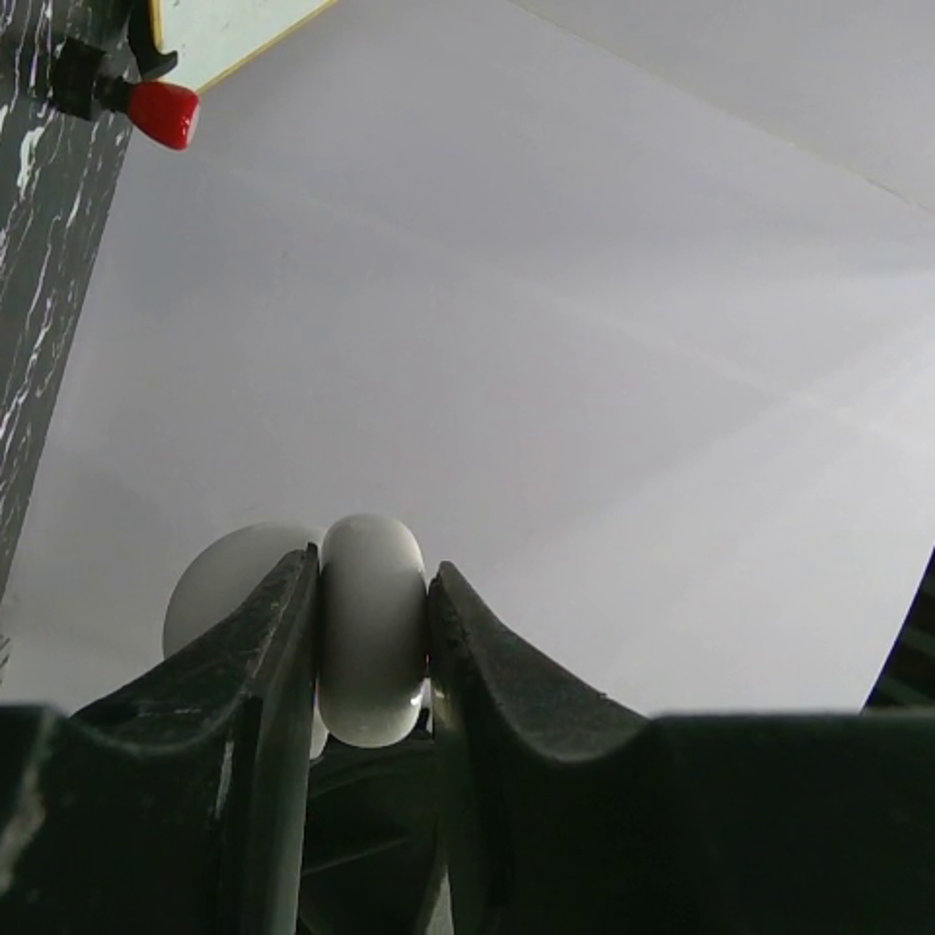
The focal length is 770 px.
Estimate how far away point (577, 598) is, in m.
0.81
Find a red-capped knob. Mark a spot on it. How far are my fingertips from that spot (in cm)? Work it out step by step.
Where the fingertips would meet: pixel (371, 570), depth ≈ 14.9 cm
Red-capped knob: pixel (164, 108), depth ≈ 43.8 cm
Forward = object depth − fingertip depth = 43.8 − 14.9 = 28.9 cm
Right of the fingertips ≈ -12.3 cm
Down from the fingertips ≈ -22.9 cm
Distance = √(forward² + right² + down²) = √(28.9² + (-12.3)² + (-22.9)²) = 38.9 cm
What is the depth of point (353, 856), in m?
0.19
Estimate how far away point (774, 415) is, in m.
0.81
